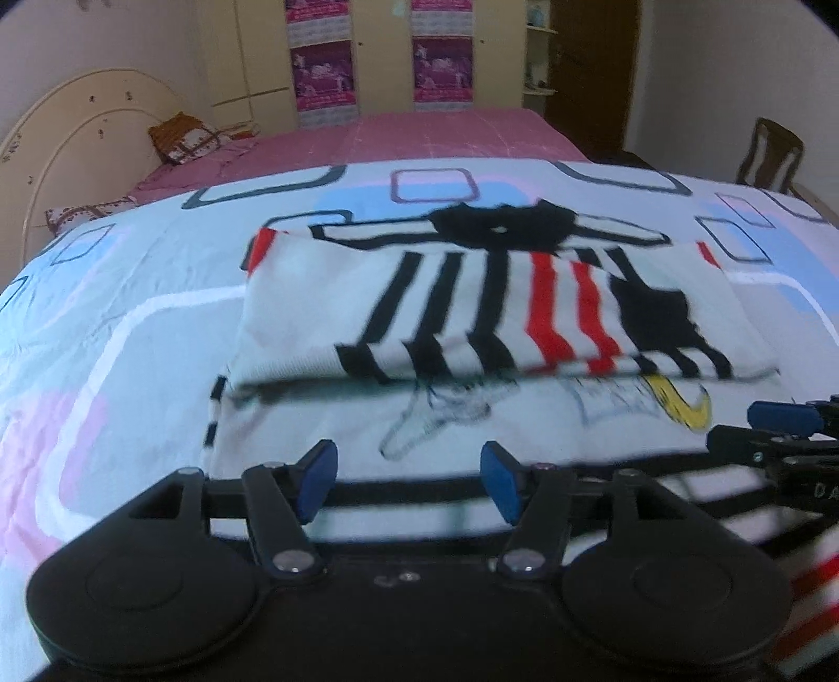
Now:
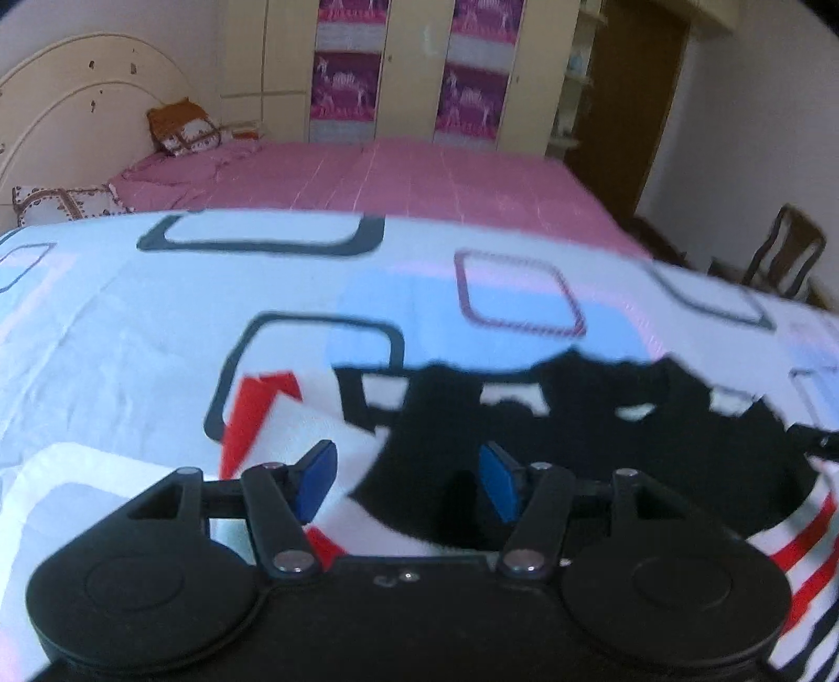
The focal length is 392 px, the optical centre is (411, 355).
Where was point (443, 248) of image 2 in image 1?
[385, 171]
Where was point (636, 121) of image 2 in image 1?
[607, 62]
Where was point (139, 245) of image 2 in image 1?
[183, 207]
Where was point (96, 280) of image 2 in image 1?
[157, 230]
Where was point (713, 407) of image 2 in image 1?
[579, 223]
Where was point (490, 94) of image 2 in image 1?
[459, 59]
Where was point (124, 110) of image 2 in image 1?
[128, 132]
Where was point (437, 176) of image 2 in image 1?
[414, 139]
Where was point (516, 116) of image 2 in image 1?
[488, 75]
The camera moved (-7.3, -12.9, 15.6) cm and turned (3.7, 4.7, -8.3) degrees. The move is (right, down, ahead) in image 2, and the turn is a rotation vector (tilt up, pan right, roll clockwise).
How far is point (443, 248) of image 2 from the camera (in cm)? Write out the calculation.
In image 1: (385, 171)
Lens distortion: too large to triangulate
Estimated depth ≈ 36.2 cm
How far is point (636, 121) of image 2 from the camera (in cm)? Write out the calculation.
In image 1: (607, 62)
Lens distortion: too large to triangulate
Estimated depth ≈ 233.1 cm
